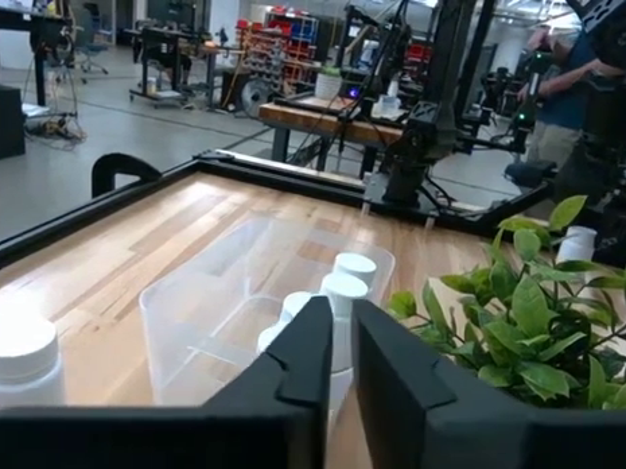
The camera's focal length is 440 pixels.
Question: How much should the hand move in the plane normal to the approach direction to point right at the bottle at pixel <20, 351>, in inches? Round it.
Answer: The alignment correction needed for the bottle at pixel <20, 351> in the tool frame is 6 in to the left and 3 in down.

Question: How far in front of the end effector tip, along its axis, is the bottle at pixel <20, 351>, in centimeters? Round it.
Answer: The remaining forward travel before the fingers are even with the bottle at pixel <20, 351> is 9 cm.

